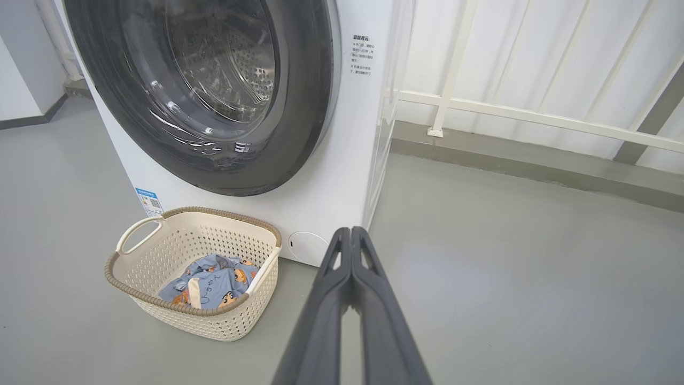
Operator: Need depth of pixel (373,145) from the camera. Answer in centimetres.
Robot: ~40.4 cm
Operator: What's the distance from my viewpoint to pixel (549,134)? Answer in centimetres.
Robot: ~116.4 cm
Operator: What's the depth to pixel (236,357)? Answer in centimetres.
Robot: ~46.2 cm
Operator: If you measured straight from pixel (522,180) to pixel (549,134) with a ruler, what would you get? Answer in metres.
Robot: ~0.314 m
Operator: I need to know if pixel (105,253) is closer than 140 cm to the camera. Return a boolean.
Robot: true
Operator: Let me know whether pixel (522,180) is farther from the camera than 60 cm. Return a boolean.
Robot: true
